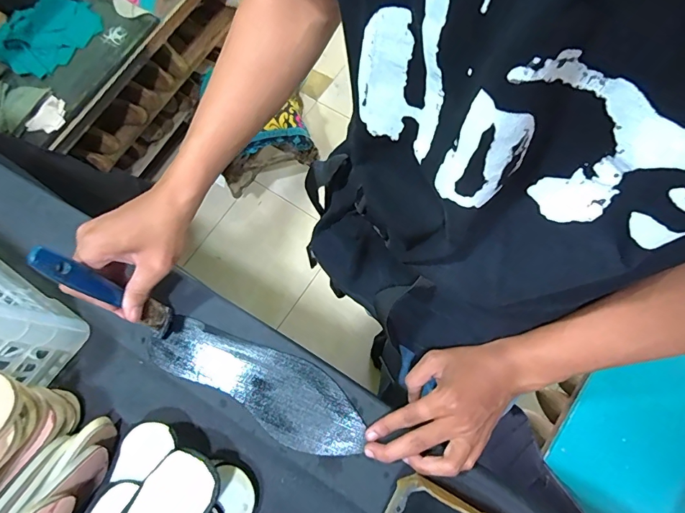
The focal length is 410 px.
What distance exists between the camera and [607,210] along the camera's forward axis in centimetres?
24.6

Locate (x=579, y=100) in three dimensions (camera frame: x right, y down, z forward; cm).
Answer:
(11.7, -7.7, 20.4)

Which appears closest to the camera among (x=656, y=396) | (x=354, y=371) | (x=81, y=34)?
(x=656, y=396)

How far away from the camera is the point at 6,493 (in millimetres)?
359

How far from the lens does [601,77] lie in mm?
191

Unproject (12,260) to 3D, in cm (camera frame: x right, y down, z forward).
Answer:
(-40.8, 0.5, 51.1)

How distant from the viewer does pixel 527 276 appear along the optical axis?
0.307 m

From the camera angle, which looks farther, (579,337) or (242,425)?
(242,425)

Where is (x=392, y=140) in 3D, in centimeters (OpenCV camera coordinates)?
(3.8, -8.8, 31.1)

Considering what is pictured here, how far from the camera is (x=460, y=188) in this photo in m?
0.260

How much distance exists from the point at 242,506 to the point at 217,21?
121.8 cm

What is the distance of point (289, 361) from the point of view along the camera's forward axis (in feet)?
1.449

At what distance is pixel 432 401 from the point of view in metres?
0.392

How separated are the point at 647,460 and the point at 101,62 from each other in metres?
1.254

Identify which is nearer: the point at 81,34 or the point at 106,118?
the point at 81,34

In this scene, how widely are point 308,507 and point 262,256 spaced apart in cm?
103.4

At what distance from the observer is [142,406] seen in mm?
434

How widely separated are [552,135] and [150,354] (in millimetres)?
429

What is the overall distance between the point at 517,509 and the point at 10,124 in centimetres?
108.3

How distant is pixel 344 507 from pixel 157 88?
3.630 ft

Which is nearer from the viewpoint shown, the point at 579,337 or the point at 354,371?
the point at 579,337

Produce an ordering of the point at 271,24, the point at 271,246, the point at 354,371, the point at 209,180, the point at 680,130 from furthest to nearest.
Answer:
the point at 271,246
the point at 354,371
the point at 209,180
the point at 271,24
the point at 680,130

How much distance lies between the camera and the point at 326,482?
1.322 ft
